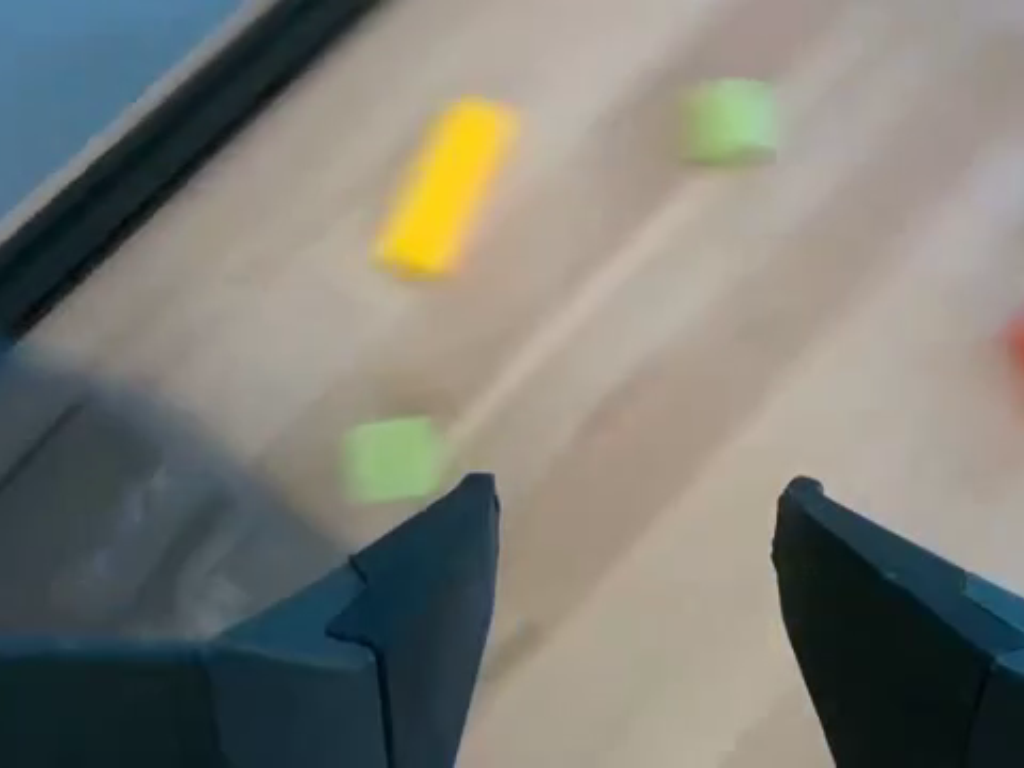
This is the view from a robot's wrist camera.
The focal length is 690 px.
Tip to tip, the yellow block measures about 0.080 meters.
The real width of the yellow block is roughly 0.031 meters.
